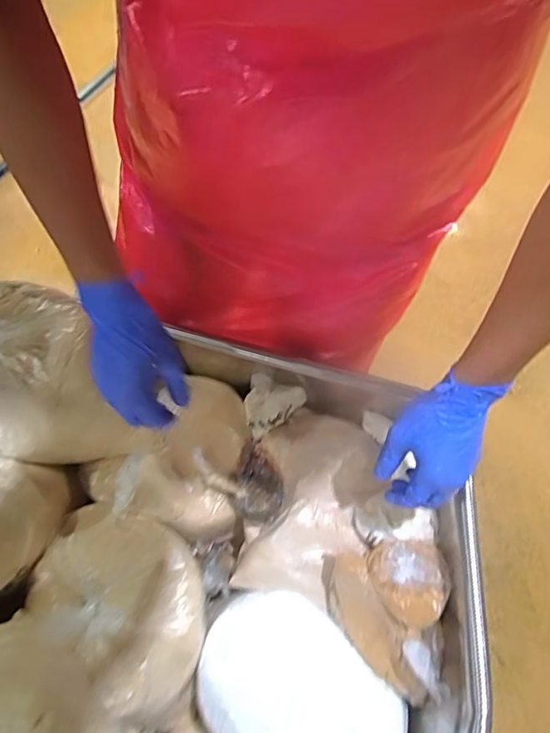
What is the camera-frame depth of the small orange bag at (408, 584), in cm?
56.3
